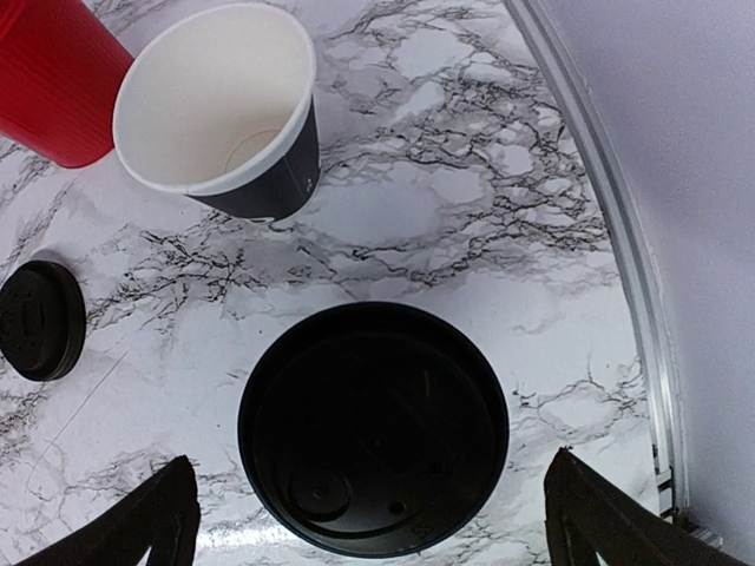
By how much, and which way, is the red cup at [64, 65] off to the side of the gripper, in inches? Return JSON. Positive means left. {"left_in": 7.1}
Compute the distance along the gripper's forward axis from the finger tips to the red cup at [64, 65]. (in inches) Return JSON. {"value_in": 5.8}
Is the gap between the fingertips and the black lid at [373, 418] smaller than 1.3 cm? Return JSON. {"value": false}
